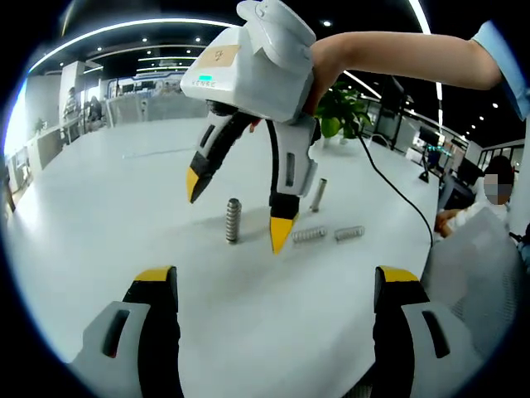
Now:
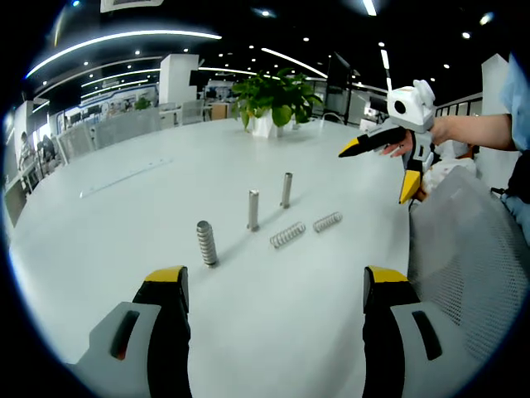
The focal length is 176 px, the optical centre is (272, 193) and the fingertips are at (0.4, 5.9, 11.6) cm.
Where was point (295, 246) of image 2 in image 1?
[313, 247]
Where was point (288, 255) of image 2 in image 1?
[304, 253]
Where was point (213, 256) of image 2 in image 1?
[235, 233]
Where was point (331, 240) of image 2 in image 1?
[349, 251]
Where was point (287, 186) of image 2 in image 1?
[320, 192]
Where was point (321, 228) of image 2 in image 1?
[342, 237]
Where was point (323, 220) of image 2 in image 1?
[345, 231]
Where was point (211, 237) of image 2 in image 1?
[238, 215]
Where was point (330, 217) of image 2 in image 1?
[353, 229]
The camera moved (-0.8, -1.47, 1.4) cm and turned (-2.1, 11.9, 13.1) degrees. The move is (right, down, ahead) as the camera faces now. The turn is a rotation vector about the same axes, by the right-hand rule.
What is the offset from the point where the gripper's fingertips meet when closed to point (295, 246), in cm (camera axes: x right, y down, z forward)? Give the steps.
In image 1: (313, 247)
Lens distortion: small
Without the rotation = (313, 247) rotated by (2.1, -11.9, -13.1) degrees = (286, 232)
Parallax in y = 232 - 246 = -14 px
Pixels from centre = 232 - 193 = 39 px
Depth = (focal length * move down - pixels from centre * move ahead) / parallax = (176 * (-1.47) - 39 * 1.4) / (-14) = (-258.72 - 54.6) / (-14) = -313.32 / (-14) = 22.4 cm
Right of the camera: about 3.1 cm
Down from the camera: about 7.0 cm
Offset = (right, down, depth) - fingertips = (3.1, 7.0, 22.4) - (0.4, 5.9, 11.6) = (2.7, 1.1, 10.8) cm
Would closing now pinch that exact spot? no
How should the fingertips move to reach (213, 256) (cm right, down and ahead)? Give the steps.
In image 1: (235, 233)
Lens distortion: too large to triangulate
Depth: about 17.3 cm
Right of the camera: about -6.4 cm
Down from the camera: about 6.8 cm
Offset = (right, down, depth) - fingertips = (-6.4, 6.8, 17.3) - (0.4, 5.9, 11.6) = (-6.8, 0.9, 5.7) cm
Would closing now pinch that exact spot? no
